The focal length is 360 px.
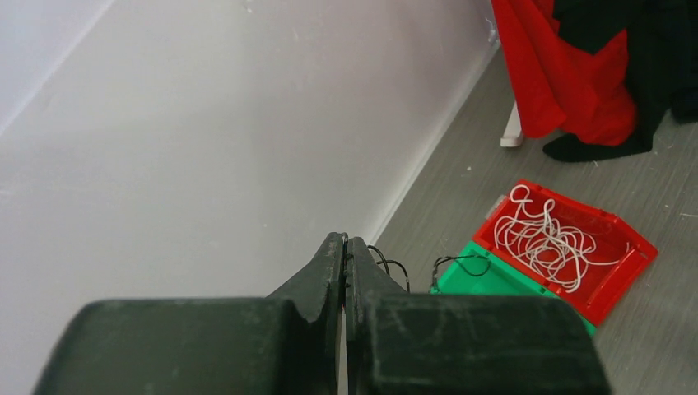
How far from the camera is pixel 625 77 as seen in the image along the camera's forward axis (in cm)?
46.2

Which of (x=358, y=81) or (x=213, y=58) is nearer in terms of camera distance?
(x=213, y=58)

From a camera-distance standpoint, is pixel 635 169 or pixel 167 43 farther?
pixel 635 169

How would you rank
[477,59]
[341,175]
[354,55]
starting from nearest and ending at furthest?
[354,55] → [341,175] → [477,59]

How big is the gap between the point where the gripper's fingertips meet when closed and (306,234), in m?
0.540

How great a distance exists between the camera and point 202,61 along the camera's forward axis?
502 millimetres

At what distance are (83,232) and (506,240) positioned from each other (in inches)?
23.24

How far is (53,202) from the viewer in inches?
17.58

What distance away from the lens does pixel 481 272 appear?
561 mm

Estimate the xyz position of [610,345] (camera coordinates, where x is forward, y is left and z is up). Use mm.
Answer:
(436, -324, -180)

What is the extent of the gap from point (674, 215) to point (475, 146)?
335 millimetres

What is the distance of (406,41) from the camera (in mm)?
694

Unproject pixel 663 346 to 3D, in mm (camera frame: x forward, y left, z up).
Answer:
(407, -364, -169)

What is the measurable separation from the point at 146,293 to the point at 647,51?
75.7 cm

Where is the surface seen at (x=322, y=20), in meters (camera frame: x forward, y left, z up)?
(0.585, 0.044, 0.297)

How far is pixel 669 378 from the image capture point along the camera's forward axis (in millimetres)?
392

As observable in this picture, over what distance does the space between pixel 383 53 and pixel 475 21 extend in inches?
10.71

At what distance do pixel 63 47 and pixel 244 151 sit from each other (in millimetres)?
253

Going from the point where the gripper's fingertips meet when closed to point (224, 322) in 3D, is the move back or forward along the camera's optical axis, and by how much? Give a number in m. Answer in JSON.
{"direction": "back", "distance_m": 0.116}

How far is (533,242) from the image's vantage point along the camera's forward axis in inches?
21.51

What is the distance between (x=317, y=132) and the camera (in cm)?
63.8

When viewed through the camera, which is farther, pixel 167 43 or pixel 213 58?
pixel 213 58

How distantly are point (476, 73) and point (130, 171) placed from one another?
722 mm

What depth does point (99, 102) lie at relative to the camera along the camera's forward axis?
44.7 cm

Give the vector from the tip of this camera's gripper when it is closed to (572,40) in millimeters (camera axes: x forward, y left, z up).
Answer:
(250, -257, 198)

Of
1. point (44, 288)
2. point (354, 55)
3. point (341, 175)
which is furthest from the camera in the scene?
point (341, 175)

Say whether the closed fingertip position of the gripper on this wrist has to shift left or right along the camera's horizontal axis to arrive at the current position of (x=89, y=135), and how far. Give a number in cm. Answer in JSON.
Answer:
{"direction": "left", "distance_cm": 32.9}
